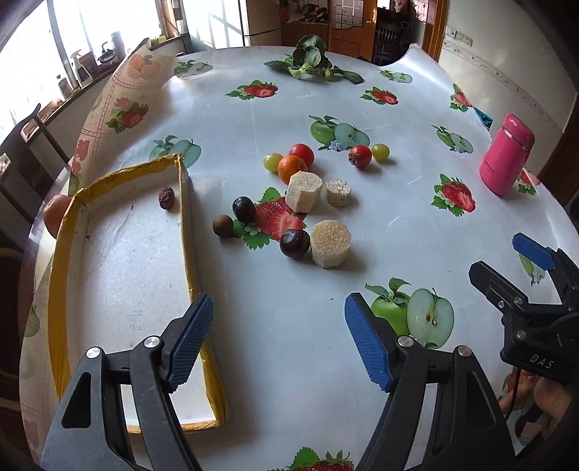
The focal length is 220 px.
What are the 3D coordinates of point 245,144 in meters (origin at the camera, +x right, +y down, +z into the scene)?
(-0.046, -0.134, 0.295)

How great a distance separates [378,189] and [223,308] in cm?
22.2

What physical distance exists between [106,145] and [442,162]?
0.594 metres

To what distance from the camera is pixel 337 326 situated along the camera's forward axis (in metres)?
0.173

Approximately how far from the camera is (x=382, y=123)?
319 millimetres

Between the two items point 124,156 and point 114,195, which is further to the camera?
point 124,156

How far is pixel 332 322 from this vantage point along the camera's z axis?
0.175 meters

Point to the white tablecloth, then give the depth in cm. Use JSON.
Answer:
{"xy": [290, 326], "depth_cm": 17.8}

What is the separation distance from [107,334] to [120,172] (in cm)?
21.0

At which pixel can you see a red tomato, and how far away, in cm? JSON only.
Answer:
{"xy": [301, 154], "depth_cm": 25.6}

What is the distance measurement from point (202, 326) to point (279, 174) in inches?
7.43

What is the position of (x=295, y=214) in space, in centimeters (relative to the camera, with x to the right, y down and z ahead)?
(1.8, -2.5, 23.9)

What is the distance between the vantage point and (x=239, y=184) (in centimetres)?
26.5

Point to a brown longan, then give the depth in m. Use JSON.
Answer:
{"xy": [223, 225], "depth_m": 0.216}

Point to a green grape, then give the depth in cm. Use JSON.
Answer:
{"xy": [272, 162], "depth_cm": 25.9}

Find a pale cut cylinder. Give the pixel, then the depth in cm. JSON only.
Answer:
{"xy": [331, 244], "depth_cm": 18.6}

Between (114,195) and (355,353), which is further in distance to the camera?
(114,195)

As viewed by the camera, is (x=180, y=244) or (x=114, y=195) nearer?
(x=180, y=244)

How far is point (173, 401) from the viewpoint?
5.51 inches

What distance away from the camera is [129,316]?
0.182 meters

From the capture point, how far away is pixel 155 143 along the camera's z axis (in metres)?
0.303

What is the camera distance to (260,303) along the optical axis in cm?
19.1
